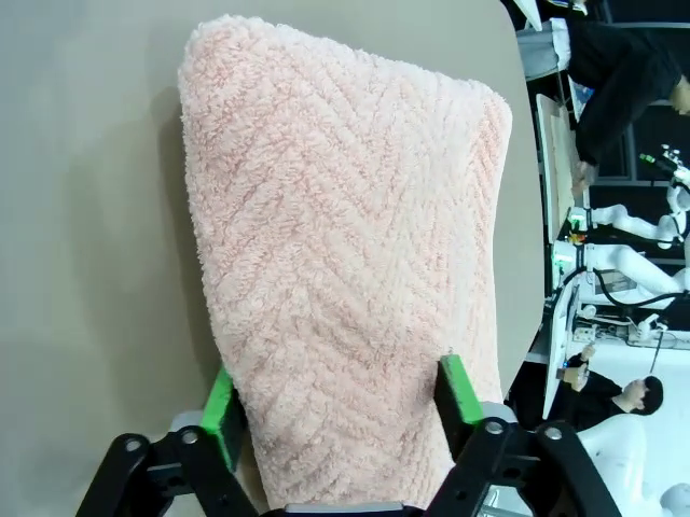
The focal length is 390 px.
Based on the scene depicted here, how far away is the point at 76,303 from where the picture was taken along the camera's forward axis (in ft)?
0.333

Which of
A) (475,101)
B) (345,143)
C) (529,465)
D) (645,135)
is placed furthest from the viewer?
(645,135)

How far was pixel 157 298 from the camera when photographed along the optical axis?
12.5 cm

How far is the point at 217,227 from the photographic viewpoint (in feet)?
0.346

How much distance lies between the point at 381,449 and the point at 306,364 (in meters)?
0.046

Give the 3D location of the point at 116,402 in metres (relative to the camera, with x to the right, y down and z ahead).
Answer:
(-0.077, 0.047, 0.112)

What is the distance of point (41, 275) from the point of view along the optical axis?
9.2cm

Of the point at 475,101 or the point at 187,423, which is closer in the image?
the point at 187,423

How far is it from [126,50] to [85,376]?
11.1 centimetres

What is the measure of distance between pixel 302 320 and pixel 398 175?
0.196 ft

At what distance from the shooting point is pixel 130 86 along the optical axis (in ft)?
0.362

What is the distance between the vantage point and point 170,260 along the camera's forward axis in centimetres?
12.9

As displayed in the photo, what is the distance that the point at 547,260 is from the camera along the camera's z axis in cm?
152.0

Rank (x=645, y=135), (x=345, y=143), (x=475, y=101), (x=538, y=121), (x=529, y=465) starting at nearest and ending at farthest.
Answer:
(x=529, y=465) < (x=345, y=143) < (x=475, y=101) < (x=538, y=121) < (x=645, y=135)

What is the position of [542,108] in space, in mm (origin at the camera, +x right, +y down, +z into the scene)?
(761, -598, 1277)

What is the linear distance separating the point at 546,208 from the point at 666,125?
2682mm

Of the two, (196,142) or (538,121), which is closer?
(196,142)

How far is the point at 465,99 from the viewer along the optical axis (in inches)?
6.54

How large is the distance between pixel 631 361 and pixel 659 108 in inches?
99.95

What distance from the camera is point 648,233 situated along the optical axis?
5.675 ft

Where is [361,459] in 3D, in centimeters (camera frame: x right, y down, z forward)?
(0.6, 6.9, 12.6)

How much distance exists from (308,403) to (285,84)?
9.6cm

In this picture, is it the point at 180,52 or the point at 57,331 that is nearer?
the point at 57,331
